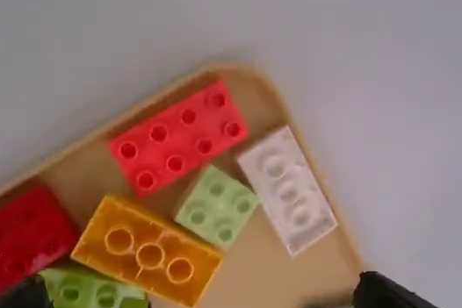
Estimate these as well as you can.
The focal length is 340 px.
1. gripper-frame offset to the red brick @ (178, 138), in inches?
0.5 inches to the left / 0.5 inches up / 3.4 inches forward
